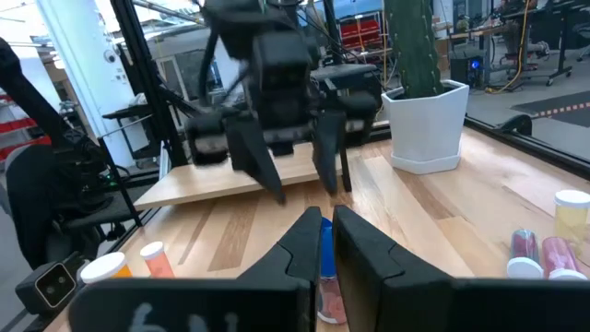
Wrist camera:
[request] Give the end-effector-frame move to the cap @ (x=523, y=268), all three parts.
[reply] Go 20.3cm right, 13.1cm down and 13.2cm forward.
